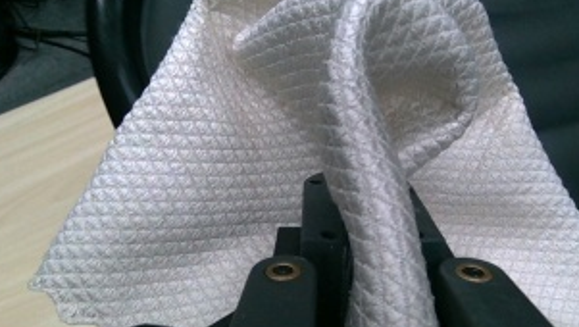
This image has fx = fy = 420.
By my estimate, point (420, 326) is 67 mm from the camera.
The camera sees point (62, 10) at a depth of 1474 mm.
Of point (260, 154) and point (31, 133), the camera is closer to point (260, 154).
Point (79, 168) sits 354 mm from the camera.
The z-distance from the camera to point (489, 318) is 60 mm.
The estimated depth of point (208, 226) from the camera is 139 mm.
Measured point to point, point (62, 10) and point (208, 226) are 1613 mm apart.
